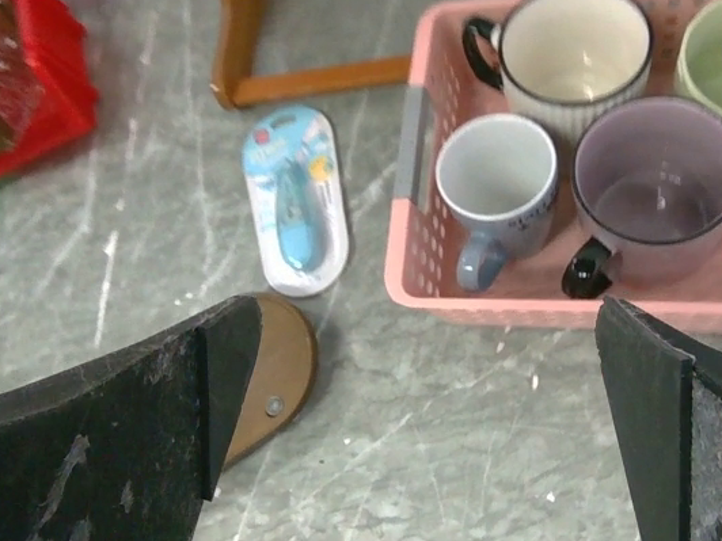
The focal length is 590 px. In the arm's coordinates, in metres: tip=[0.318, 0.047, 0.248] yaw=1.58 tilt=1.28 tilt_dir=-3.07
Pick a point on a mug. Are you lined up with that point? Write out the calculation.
Mug: pixel (496, 166)
Going straight down, the gripper lands at: (526, 414)
Gap right in the picture ≈ -0.004 m
Gap up in the picture ≈ 0.138 m
Picture right, in the arm's axes = (cos(yaw), sin(yaw)) = (cos(1.58), sin(1.58)) = (-0.009, 1.000)
Picture up, in the arm's axes = (-sin(yaw), cos(yaw)) = (-1.000, -0.009)
Move = gap right * picture right + gap up * picture up = -0.004 * (-0.009, 1.000) + 0.138 * (-1.000, -0.009) = (-0.138, -0.005) m
New position = tip + move = (0.318, 0.047) + (-0.138, -0.005) = (0.180, 0.042) m
Length of the move = sqrt((-0.138)^2 + (-0.005)^2) = 0.138 m
Lined up (within 0.02 m)? 0.138 >= 0.02, so no
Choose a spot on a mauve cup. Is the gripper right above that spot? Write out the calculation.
Mauve cup: pixel (660, 159)
Going straight down, the gripper lands at: (526, 414)
Gap right in the picture ≈ 0.094 m
Gap up in the picture ≈ 0.145 m
Picture right, in the arm's axes = (cos(yaw), sin(yaw)) = (cos(1.58), sin(1.58)) = (-0.009, 1.000)
Picture up, in the arm's axes = (-sin(yaw), cos(yaw)) = (-1.000, -0.009)
Move = gap right * picture right + gap up * picture up = 0.094 * (-0.009, 1.000) + 0.145 * (-1.000, -0.009) = (-0.146, 0.093) m
New position = tip + move = (0.318, 0.047) + (-0.146, 0.093) = (0.172, 0.140) m
Length of the move = sqrt((-0.146)^2 + 0.093^2) = 0.173 m
Lined up (within 0.02 m)? 0.173 >= 0.02, so no
